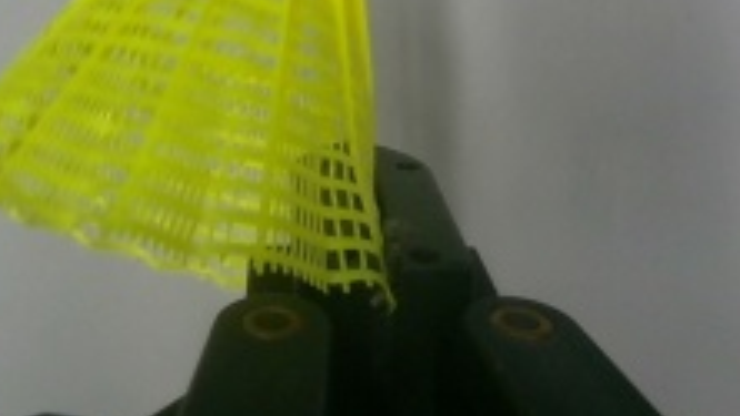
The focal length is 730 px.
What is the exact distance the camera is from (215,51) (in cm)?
7.1

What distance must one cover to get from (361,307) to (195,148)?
0.026m

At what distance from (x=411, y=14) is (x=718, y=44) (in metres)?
0.073

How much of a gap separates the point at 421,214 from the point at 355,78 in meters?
0.021

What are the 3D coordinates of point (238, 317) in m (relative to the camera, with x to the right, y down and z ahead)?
(-0.013, 0.011, 0.073)

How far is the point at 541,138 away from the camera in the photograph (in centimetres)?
17.8

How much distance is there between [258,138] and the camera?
0.237ft

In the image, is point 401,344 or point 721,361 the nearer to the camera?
point 401,344

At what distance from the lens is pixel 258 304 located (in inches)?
2.98

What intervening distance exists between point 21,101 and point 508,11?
5.27 inches

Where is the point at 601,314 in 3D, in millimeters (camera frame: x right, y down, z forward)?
(54, 25, 180)

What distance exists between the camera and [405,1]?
0.572ft

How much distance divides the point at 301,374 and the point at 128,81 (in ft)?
0.107

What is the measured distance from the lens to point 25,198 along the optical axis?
0.064 meters

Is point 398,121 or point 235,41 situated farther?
point 398,121

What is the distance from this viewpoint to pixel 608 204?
0.179 m

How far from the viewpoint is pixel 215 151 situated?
71 mm

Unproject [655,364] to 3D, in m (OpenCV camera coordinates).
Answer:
(0.066, 0.037, 0.182)

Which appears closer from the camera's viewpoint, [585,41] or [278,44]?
[278,44]

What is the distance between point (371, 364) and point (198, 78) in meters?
0.036

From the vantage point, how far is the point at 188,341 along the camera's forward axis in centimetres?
17.4
